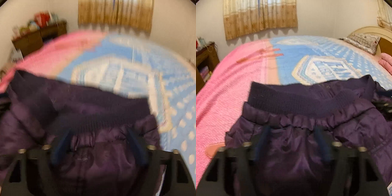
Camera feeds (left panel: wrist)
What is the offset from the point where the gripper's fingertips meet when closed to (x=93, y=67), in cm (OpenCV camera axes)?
(-1.5, -15.8, 20.8)

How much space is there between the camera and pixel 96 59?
1.255ft

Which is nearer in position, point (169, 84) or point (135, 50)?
point (169, 84)

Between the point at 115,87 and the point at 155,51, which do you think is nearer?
the point at 115,87

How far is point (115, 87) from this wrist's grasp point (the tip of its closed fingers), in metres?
0.17

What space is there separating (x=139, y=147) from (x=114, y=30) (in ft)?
6.79

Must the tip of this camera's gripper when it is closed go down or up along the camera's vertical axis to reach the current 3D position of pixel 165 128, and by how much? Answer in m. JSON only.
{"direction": "down", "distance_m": 0.031}

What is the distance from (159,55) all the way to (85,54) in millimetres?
582

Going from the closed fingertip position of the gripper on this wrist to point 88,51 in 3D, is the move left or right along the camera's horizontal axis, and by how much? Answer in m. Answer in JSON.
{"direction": "left", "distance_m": 0.047}

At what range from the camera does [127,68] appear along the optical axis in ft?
1.13

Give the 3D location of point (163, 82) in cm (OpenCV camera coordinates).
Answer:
(27.0, -6.7, 30.5)

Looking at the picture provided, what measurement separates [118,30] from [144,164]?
207.8 centimetres

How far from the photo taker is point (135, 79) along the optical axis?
303 mm

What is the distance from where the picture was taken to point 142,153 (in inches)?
2.31

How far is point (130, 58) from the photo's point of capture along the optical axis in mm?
419

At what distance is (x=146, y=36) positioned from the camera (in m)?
1.38

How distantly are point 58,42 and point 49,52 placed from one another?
0.21 m

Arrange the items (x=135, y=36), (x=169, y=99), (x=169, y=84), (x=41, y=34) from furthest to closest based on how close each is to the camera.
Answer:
(x=135, y=36), (x=41, y=34), (x=169, y=84), (x=169, y=99)

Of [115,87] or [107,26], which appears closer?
[115,87]

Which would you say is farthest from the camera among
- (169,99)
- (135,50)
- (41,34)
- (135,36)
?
(135,36)

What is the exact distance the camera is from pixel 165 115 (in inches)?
8.09

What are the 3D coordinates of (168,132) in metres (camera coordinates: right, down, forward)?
(0.185, 0.086, 0.173)

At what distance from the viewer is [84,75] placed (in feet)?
0.99

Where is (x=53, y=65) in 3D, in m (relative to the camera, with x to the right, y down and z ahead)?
(-0.196, -0.144, 0.351)

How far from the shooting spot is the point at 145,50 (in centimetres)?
56.2

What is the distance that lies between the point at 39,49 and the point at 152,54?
1.63 meters

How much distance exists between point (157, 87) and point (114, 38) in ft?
2.15
